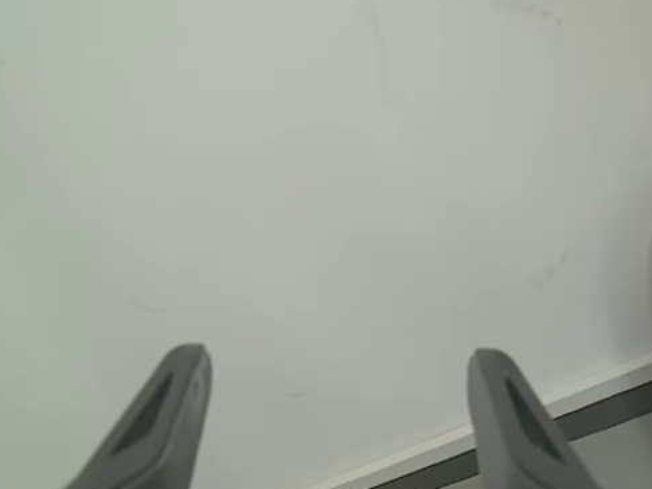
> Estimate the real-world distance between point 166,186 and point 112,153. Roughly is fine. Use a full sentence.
The direct distance between point 166,186 and point 112,153 works out to 5cm.
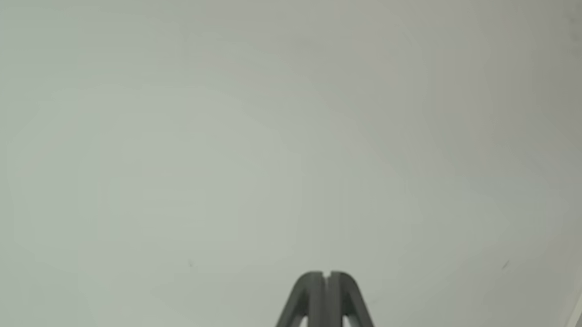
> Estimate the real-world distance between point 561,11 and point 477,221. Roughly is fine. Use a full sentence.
The direct distance between point 561,11 and point 477,221 works out to 25cm.
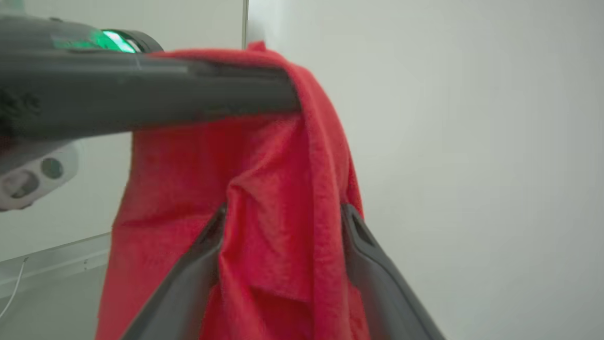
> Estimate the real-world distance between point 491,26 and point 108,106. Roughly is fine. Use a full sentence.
The direct distance between point 491,26 and point 108,106 works out to 48cm.
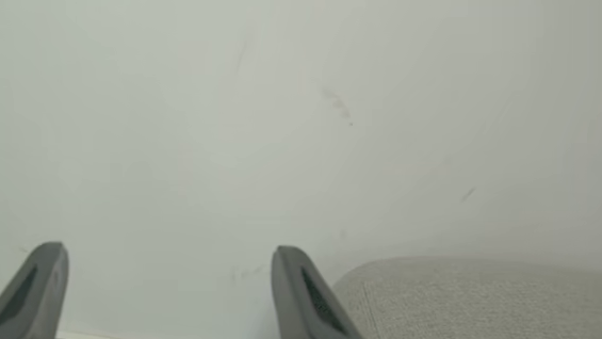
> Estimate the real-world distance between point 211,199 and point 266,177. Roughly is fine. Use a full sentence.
The direct distance between point 211,199 and point 266,177 works out to 7cm.
